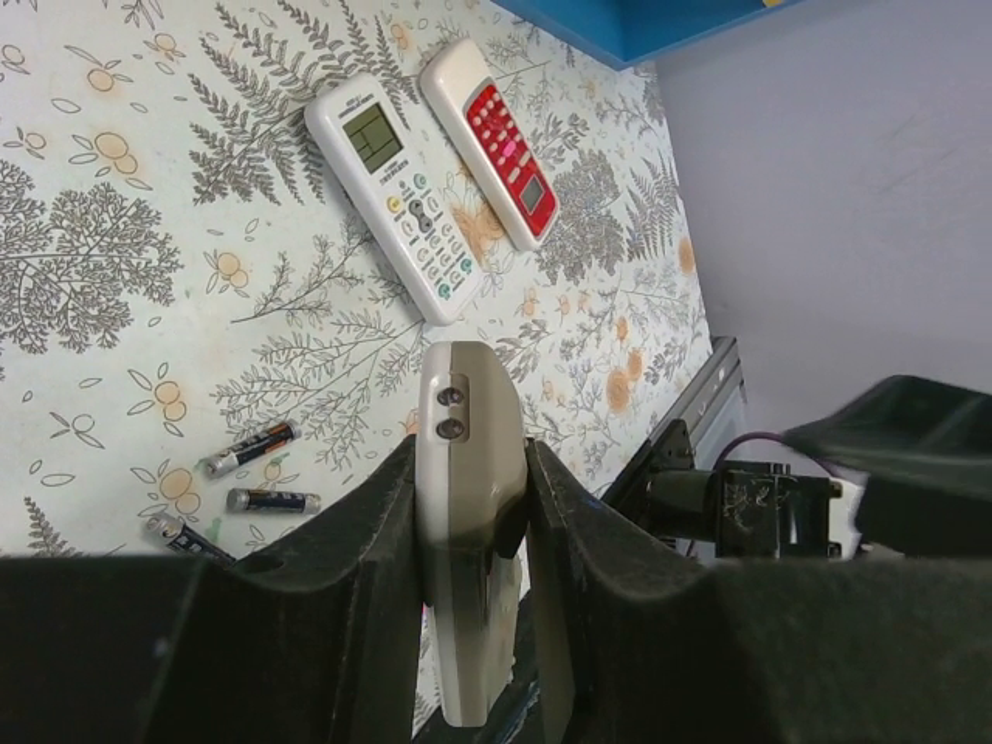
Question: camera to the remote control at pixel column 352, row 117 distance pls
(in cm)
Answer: 28.9 centimeters

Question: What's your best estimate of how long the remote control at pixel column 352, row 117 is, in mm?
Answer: 127 millimeters

